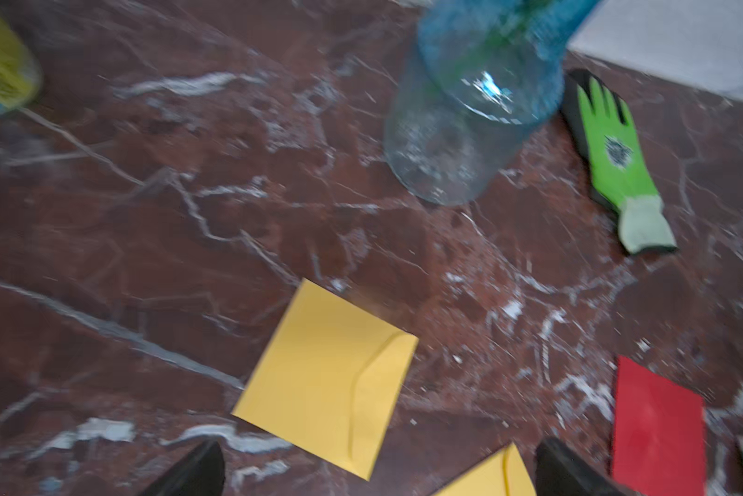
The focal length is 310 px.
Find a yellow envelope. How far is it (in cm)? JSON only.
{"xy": [320, 393], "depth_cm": 24.5}
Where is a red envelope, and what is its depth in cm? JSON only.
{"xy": [657, 426], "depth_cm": 30.7}
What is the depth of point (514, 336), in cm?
30.1
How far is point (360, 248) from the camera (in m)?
0.289
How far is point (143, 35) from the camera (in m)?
0.299
